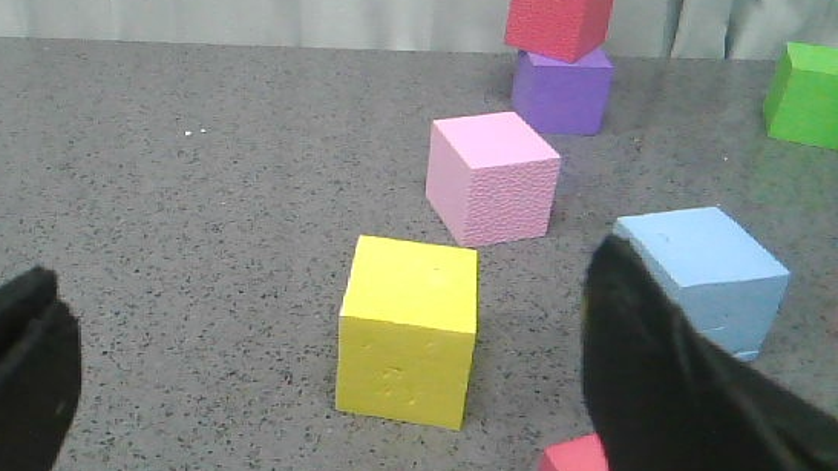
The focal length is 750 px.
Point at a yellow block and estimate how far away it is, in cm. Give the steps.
Pixel: (406, 335)
Endpoints: (393, 417), (420, 243)
Size in pixels = √((420 - 393)² + (417 - 243)²) = 176 px
Real size ≈ 8.3 cm
Distance from the camera = focal length · real size / size in pixels = 750 · 8.3 / 176 = 35.4 cm
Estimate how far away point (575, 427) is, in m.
0.356
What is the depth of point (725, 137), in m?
0.610
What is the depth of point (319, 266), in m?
0.454
